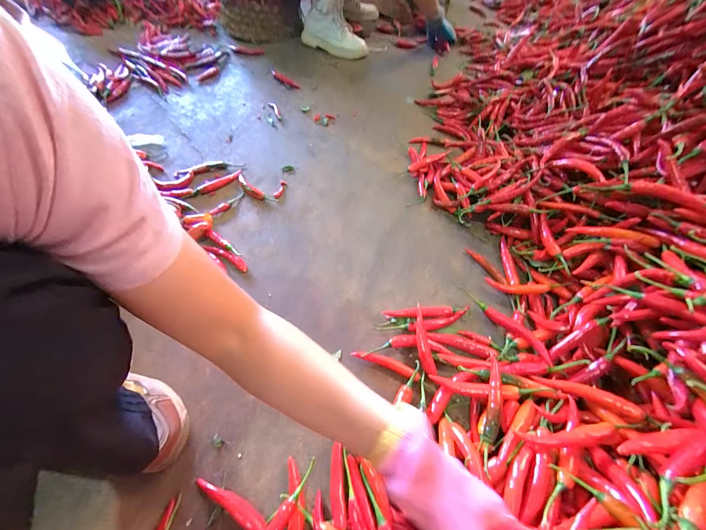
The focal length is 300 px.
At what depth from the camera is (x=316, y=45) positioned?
1092mm

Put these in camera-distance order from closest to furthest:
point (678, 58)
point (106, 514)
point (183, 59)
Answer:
point (106, 514) → point (678, 58) → point (183, 59)

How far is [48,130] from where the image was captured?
135mm

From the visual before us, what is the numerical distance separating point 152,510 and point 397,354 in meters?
0.386

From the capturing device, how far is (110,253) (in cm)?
17.7

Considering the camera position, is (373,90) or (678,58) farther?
(373,90)

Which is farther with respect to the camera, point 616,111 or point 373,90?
point 373,90

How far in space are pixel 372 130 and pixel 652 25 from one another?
725mm

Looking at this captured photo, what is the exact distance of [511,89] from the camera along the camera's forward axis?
895mm

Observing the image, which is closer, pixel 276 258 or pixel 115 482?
pixel 115 482

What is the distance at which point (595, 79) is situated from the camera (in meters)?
0.802

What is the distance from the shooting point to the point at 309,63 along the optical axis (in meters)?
1.067

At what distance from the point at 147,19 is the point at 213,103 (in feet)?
1.925

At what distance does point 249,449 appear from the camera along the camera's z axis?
0.423m

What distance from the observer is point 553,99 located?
2.749 feet

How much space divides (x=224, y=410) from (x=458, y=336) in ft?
1.260

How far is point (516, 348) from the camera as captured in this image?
50.3cm

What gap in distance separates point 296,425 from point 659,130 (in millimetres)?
808

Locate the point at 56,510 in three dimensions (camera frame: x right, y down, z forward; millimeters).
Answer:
(-368, 305, 378)

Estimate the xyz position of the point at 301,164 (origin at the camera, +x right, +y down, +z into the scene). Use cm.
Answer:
(-13.1, -25.7, 77.3)

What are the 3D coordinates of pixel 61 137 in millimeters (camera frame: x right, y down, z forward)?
(-134, -58, 140)

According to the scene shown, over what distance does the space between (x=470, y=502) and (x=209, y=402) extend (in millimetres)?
373

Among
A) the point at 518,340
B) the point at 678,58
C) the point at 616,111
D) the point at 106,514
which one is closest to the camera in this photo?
the point at 106,514
